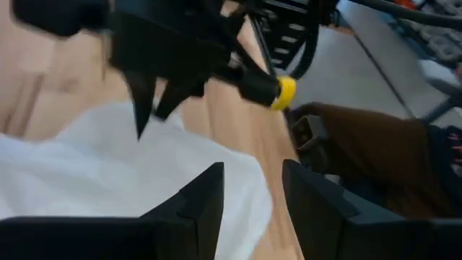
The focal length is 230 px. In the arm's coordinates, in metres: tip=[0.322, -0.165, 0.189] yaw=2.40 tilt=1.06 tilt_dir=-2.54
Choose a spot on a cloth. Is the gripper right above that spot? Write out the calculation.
Cloth: at (87, 165)
Spot straight below the gripper: (179, 252)
Error right in the image ≈ -0.117 m
Error up in the image ≈ 0.080 m
Image right, in the arm's axes = (cos(yaw), sin(yaw)) = (cos(2.40), sin(2.40)) = (-0.737, 0.675)
Image up, in the arm's axes = (-sin(yaw), cos(yaw)) = (-0.675, -0.737)
Move = error right × image right + error up × image up = -0.117 × (-0.737, 0.675) + 0.080 × (-0.675, -0.737) = (0.032, -0.138) m
Goal = tip + move = (0.322, -0.165) + (0.032, -0.138) = (0.354, -0.303) m
Length of the move = √(0.032² + (-0.138)²) = 0.142 m
Lined up (within 0.02 m)? 0.142 ≥ 0.02, so no
